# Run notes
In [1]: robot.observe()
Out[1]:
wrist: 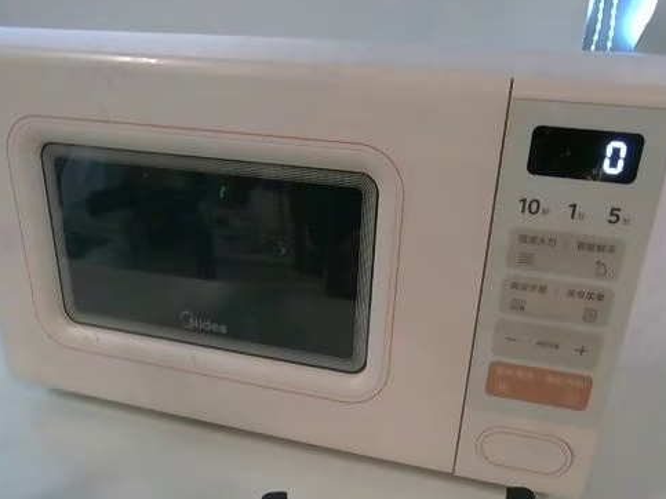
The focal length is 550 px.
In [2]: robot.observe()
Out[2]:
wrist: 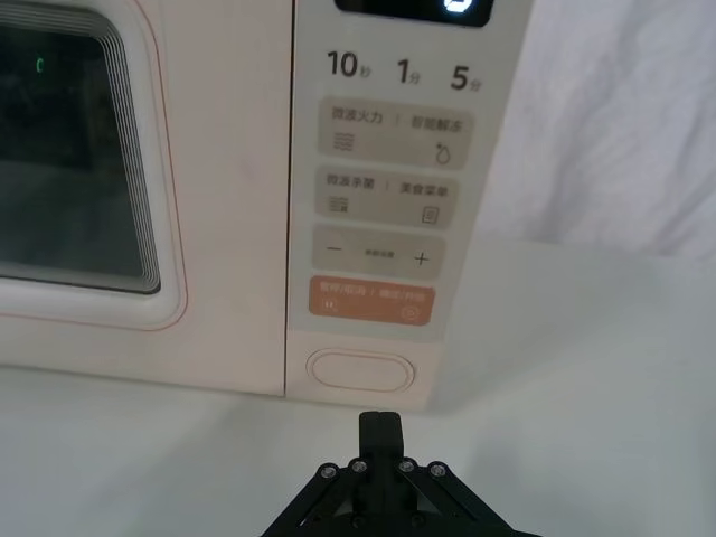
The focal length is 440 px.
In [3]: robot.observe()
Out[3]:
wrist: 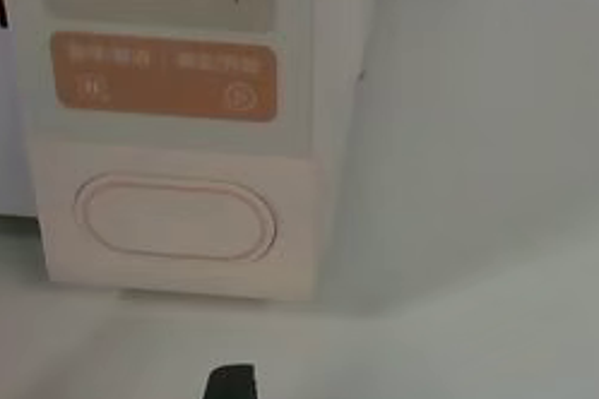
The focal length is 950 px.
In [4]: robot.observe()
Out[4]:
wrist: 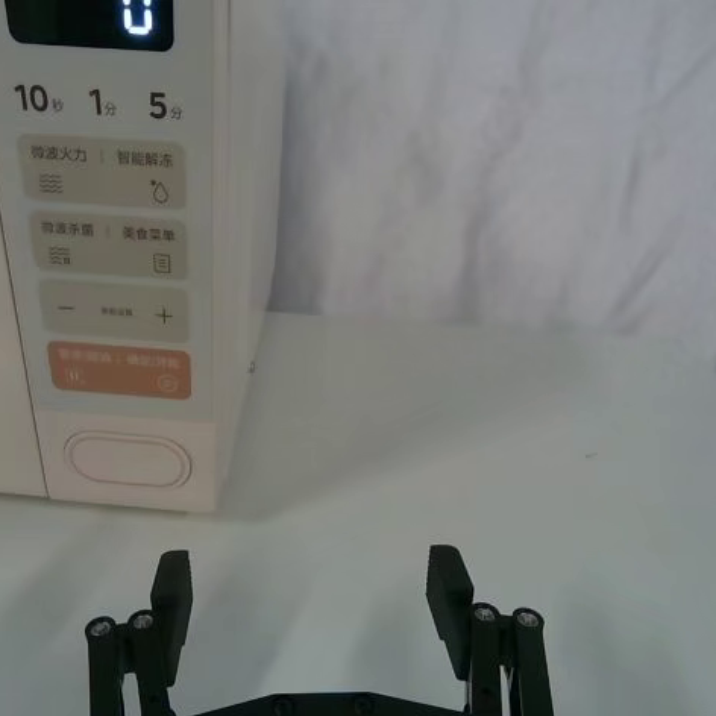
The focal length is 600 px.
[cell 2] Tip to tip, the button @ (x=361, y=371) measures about 56 mm.
